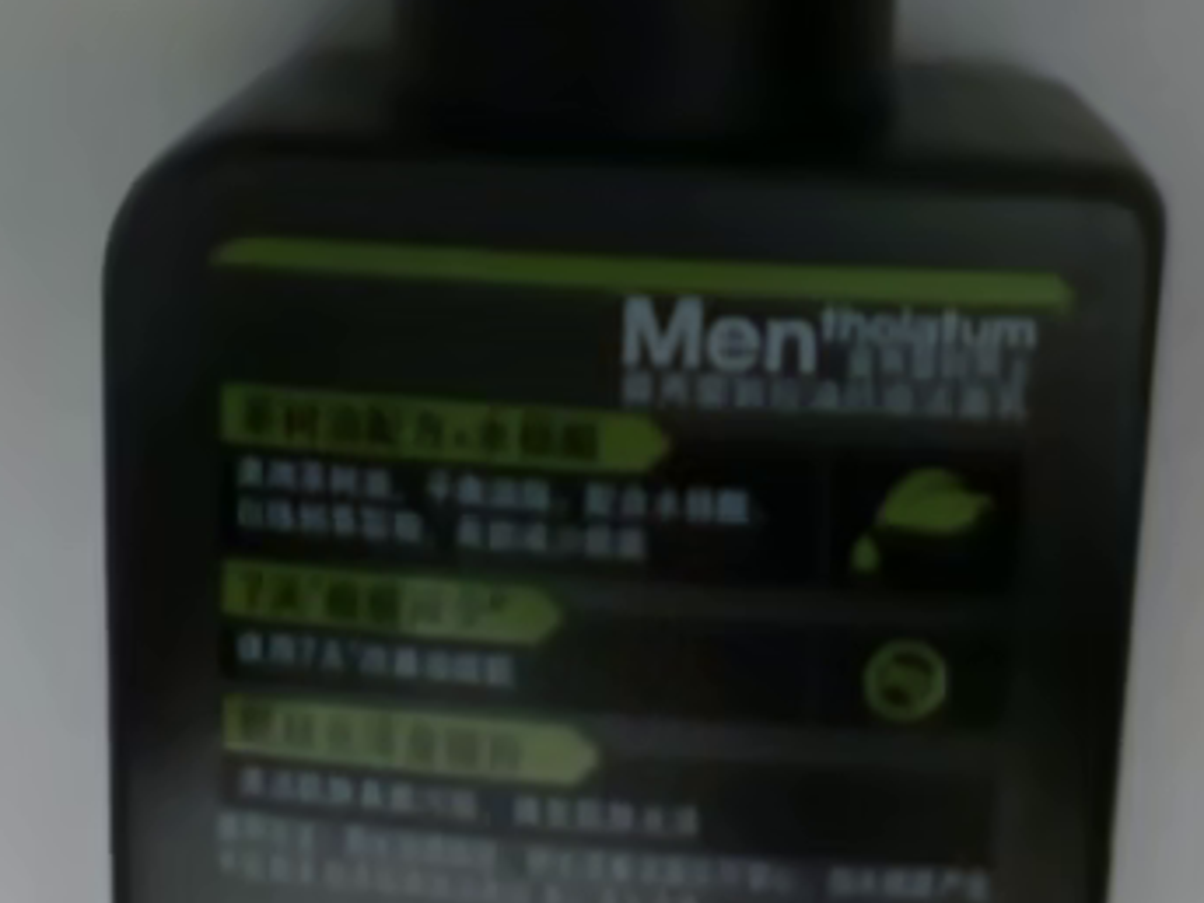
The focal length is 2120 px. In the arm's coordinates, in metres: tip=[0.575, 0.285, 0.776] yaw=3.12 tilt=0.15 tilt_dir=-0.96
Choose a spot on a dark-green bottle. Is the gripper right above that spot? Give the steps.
Dark-green bottle: at (621, 554)
Spot straight below the gripper: (583, 715)
Gap right in the image ≈ 0.002 m
Gap up in the image ≈ 0.010 m
Image right, in the arm's axes = (cos(yaw), sin(yaw)) = (cos(3.12), sin(3.12)) = (-1.000, 0.022)
Image up, in the arm's axes = (-sin(yaw), cos(yaw)) = (-0.022, -1.000)
Move = gap right × image right + gap up × image up = 0.002 × (-1.000, 0.022) + 0.010 × (-0.022, -1.000) = (-0.002, -0.010) m
Target = tip + move = (0.575, 0.285) + (-0.002, -0.010) = (0.573, 0.275) m
Length of the move = √((-0.002)² + (-0.010)²) = 0.010 m
Lined up (within 0.02 m)? 0.010 < 0.02, so yes
